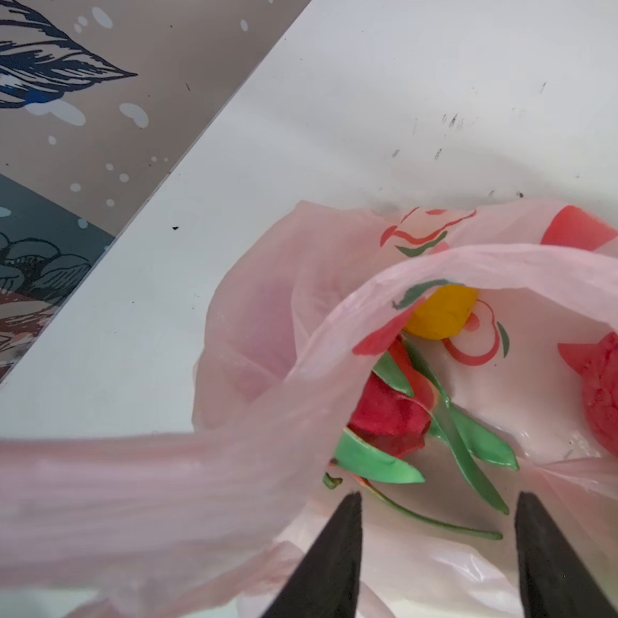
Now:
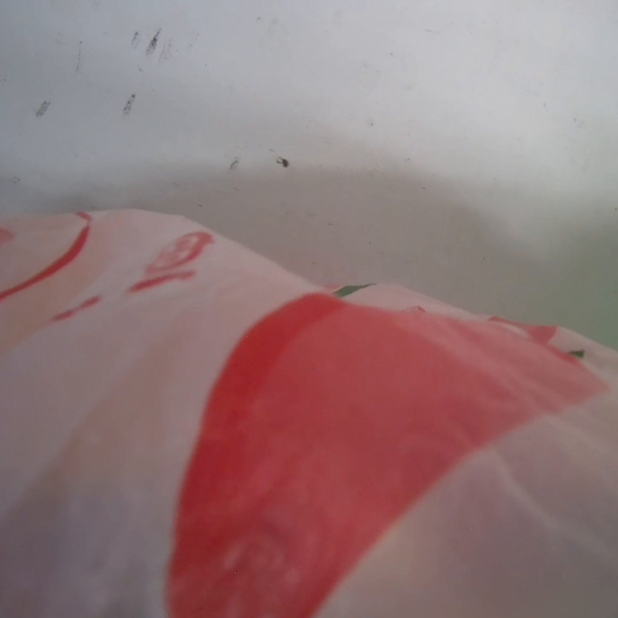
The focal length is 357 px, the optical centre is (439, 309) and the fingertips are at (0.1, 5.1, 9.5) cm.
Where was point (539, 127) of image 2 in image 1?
out of view
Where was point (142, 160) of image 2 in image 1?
[442, 186]
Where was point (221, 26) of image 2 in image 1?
[491, 113]
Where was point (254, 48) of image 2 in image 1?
[509, 126]
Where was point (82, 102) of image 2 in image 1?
[414, 151]
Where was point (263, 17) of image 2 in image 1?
[516, 108]
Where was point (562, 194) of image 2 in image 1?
out of view
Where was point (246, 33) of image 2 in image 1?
[505, 117]
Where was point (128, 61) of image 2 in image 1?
[439, 130]
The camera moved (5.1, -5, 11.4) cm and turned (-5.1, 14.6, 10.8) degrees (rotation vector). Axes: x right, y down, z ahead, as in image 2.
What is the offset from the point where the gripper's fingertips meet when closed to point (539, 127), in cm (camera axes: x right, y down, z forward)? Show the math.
Same point in image 1: out of view, so can't triangulate
Depth ≈ 19.6 cm
Right of the camera ≈ 5.5 cm
Down from the camera ≈ -9.3 cm
From the fingertips = (right, down, depth) − fingertips = (5.5, -9.3, 19.6) − (0.1, 5.1, 9.5) = (5.4, -14.4, 10.1) cm
Would closing now pinch that exact spot? no
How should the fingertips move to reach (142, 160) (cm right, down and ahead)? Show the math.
Same point in image 1: (442, 186)
Lens distortion: small
Corrected for the turn = (442, 186) rotated by (5.1, -14.6, -10.8) degrees = (320, 154)
Parallax in x = 320 − 142 = 178 px
Pixels from centre = 320 − 439 = -119 px
Depth = (focal length × move right − pixels from centre × move ahead) / parallax = (357 × 5.1 − (-119) × 11.4) / 178 = (1820.7 − (-1356.6)) / 178 = 3177.3 / 178 = 17.9 cm
Right of the camera ≈ -15.0 cm
Down from the camera ≈ -7.0 cm
From the fingertips = (right, down, depth) − fingertips = (-15.0, -7.0, 17.9) − (0.1, 5.1, 9.5) = (-15.1, -12.1, 8.4) cm
Would closing now pinch that exact spot? no
